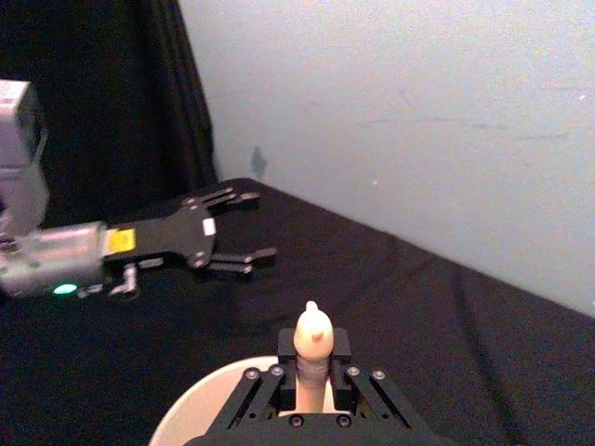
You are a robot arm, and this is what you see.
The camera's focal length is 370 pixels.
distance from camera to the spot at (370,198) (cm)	56.1
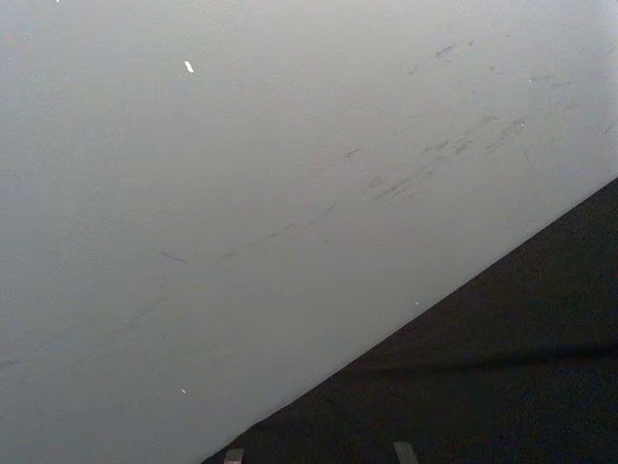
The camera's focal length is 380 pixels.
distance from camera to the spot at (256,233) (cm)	36.6
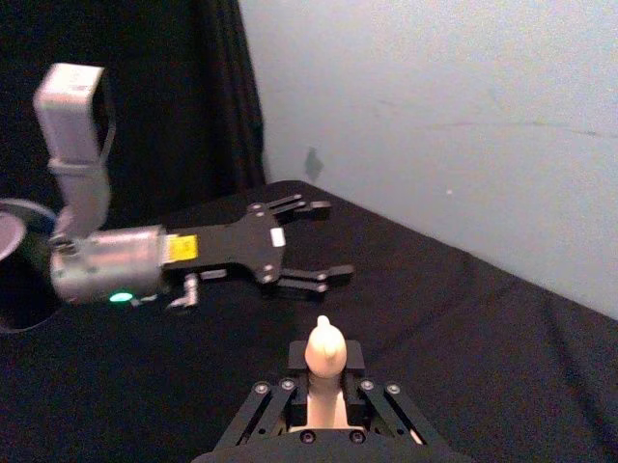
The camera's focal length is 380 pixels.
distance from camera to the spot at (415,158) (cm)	53.3
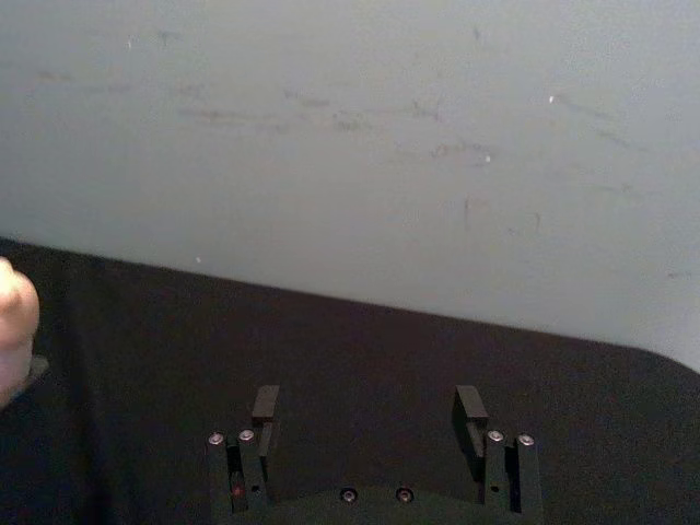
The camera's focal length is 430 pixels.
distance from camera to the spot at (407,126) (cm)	35.4
